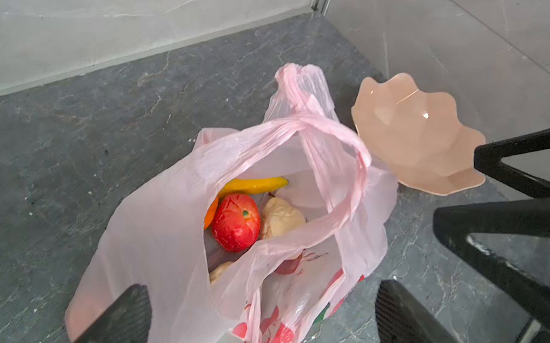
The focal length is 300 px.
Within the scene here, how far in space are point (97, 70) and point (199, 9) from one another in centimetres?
23.5

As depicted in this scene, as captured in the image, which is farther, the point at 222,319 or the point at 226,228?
the point at 226,228

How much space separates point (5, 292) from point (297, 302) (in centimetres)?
35.0

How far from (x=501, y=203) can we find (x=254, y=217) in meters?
0.309

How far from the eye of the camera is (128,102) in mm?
519

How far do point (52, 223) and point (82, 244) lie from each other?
5.1 centimetres

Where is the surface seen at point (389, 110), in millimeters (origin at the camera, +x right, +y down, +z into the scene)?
(232, -120, 620)

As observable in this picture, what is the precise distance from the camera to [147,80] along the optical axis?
21.74 inches

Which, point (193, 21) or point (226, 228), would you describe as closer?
point (226, 228)

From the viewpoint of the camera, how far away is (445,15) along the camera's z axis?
1.967 feet

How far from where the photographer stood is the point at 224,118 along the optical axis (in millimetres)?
549

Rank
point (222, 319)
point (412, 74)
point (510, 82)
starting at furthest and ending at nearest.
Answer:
point (412, 74) > point (510, 82) > point (222, 319)

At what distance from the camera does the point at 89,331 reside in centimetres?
8.1

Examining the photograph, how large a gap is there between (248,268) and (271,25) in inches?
24.97

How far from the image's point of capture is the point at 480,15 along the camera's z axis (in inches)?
21.76

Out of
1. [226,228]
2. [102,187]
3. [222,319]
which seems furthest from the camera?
[102,187]

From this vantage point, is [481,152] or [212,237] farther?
[212,237]

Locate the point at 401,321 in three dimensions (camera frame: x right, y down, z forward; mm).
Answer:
(32, 35, 83)

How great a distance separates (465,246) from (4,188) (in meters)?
0.535

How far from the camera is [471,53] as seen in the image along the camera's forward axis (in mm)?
598

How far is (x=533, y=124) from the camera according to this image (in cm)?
57.6

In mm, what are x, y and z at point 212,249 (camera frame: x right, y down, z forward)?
(-87, 97, 430)

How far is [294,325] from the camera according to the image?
10.83 inches
